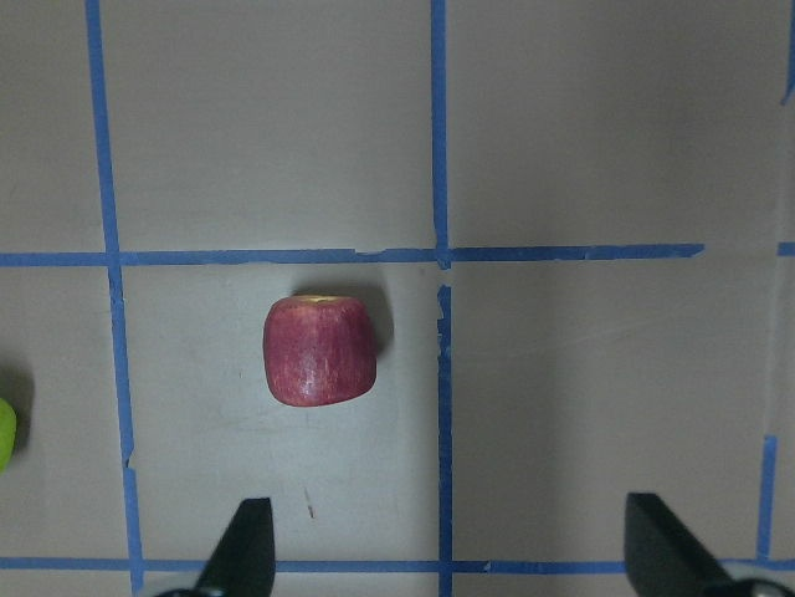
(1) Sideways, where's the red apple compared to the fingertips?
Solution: Left 64 mm
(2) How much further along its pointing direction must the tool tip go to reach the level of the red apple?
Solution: 193 mm
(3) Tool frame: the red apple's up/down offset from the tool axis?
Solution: Up 10 mm
